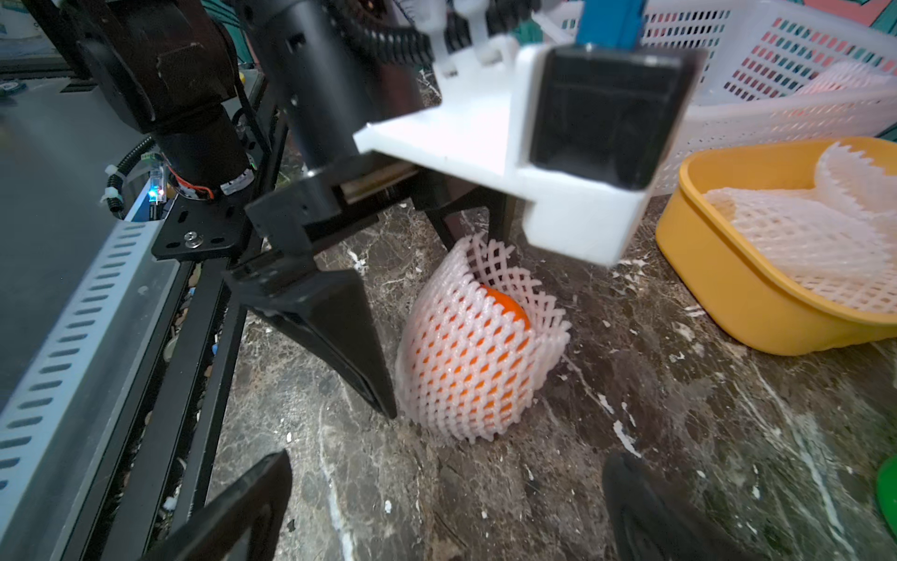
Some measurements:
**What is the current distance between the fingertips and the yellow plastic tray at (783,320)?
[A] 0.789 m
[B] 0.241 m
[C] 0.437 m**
B

